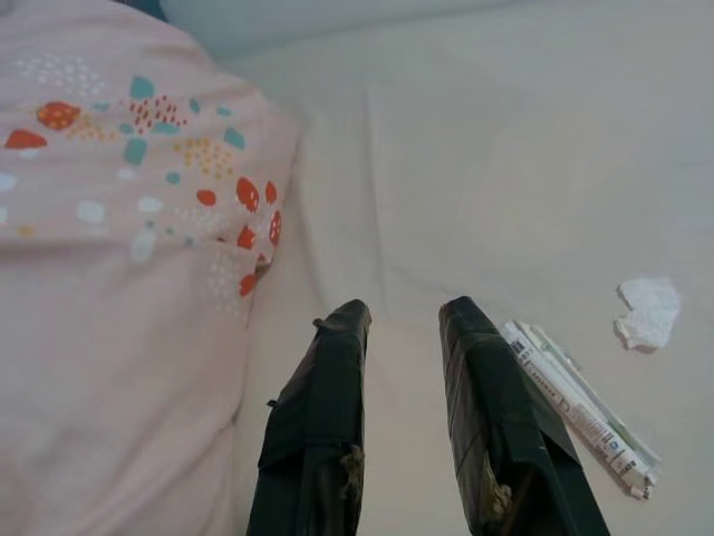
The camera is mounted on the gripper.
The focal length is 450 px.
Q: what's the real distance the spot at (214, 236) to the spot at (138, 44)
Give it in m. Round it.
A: approximately 0.25m
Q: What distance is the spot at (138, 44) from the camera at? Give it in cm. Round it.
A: approximately 48cm
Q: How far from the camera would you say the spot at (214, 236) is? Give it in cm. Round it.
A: approximately 39cm
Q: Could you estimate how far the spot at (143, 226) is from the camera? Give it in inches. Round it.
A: approximately 14in
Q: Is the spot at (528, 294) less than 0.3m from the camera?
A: nope
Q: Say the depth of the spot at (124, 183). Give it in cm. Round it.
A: approximately 37cm
